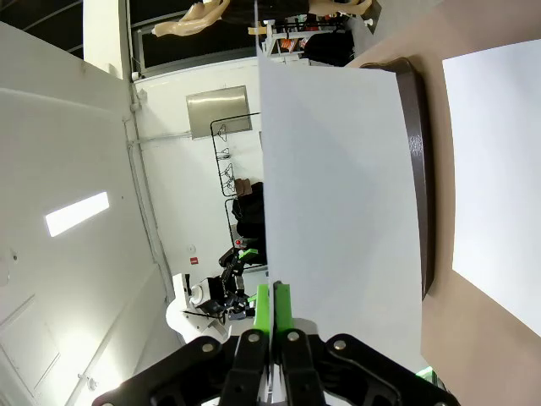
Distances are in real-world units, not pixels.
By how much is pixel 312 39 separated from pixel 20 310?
3.181 meters

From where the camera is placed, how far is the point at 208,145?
13.606ft

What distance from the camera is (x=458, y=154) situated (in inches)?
13.51

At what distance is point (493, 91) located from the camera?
250mm

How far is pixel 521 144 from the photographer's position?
23.0 cm

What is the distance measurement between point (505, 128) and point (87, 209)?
311.0 cm

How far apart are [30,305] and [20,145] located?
114.7cm

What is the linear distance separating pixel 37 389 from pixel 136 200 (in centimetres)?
286.6

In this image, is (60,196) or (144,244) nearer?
(60,196)

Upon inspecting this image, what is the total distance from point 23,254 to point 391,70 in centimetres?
227.6

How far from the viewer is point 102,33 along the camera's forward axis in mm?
3355

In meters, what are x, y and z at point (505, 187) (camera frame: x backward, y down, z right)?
(-0.268, -0.028, 0.258)

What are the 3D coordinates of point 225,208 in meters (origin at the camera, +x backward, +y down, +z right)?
(-4.372, -0.057, -0.681)

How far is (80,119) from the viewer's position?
101.33 inches

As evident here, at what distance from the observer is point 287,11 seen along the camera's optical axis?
1.899 m

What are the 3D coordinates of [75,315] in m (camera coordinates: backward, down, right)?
(-2.051, 0.846, -1.624)

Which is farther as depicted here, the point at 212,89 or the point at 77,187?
the point at 212,89

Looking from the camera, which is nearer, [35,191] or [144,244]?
[35,191]

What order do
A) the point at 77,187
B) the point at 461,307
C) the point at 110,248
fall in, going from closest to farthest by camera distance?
the point at 461,307 → the point at 77,187 → the point at 110,248

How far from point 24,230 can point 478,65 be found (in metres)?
2.423

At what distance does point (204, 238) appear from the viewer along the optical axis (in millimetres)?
4470

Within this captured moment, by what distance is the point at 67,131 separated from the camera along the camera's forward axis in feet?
7.610

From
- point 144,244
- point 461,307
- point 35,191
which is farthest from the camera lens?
point 144,244
